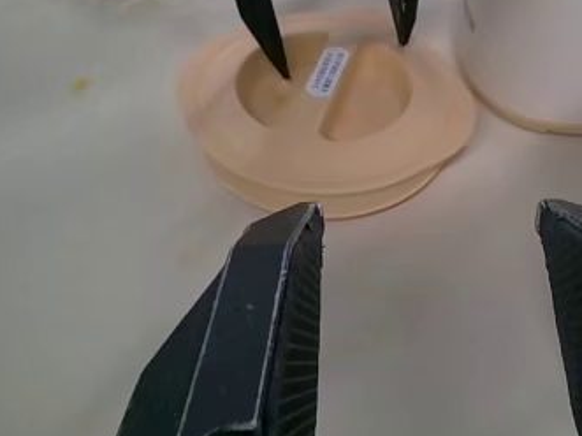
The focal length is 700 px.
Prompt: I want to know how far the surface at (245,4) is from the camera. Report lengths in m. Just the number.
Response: 0.294

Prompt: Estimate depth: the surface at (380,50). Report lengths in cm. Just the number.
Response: 33.0

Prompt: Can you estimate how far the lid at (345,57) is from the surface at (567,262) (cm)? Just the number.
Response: 25.2

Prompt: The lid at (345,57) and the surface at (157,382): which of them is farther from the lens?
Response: lid at (345,57)

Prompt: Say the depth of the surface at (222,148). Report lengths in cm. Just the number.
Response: 30.7

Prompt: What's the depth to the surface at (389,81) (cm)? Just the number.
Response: 32.5

